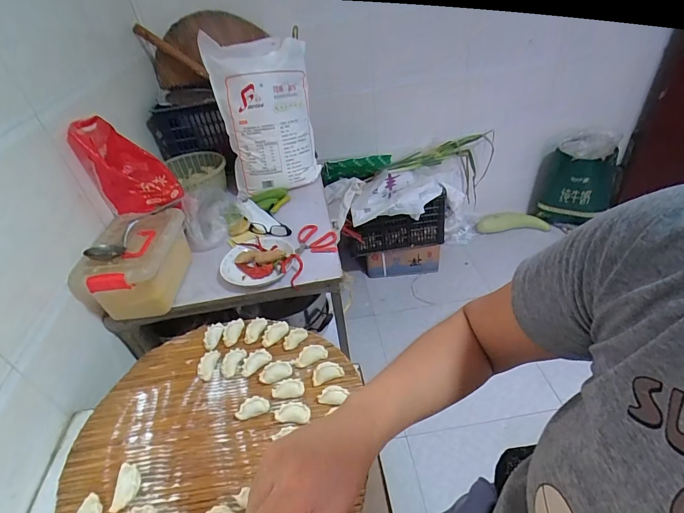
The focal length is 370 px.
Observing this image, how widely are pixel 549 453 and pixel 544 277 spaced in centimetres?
13.3

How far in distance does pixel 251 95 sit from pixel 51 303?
82.3cm

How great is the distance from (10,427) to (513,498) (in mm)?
786

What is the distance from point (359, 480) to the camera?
0.268 meters

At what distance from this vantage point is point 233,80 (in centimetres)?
120.8

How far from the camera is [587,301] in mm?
265

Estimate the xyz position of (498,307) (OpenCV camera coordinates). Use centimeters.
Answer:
(16.9, 5.5, 39.9)

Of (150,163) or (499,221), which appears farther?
(499,221)

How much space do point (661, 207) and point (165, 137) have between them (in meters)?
1.608

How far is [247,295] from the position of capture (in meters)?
0.946

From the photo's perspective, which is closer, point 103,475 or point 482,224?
point 103,475

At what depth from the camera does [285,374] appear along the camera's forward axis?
0.638 metres

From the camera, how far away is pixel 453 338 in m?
0.393

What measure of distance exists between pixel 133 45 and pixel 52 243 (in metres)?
0.987

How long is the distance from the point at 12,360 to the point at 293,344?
0.503m

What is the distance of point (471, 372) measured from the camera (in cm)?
38.6

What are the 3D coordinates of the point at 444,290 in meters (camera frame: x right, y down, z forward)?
(0.522, 0.176, 1.886)

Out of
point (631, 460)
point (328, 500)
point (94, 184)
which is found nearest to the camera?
point (631, 460)

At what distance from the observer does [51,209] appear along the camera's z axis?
833 mm

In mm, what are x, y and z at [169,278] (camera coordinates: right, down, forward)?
(-430, 54, 922)

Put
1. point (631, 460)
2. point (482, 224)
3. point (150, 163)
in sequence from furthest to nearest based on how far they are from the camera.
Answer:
point (482, 224), point (150, 163), point (631, 460)

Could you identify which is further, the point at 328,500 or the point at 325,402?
the point at 325,402

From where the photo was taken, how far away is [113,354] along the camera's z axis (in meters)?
0.949
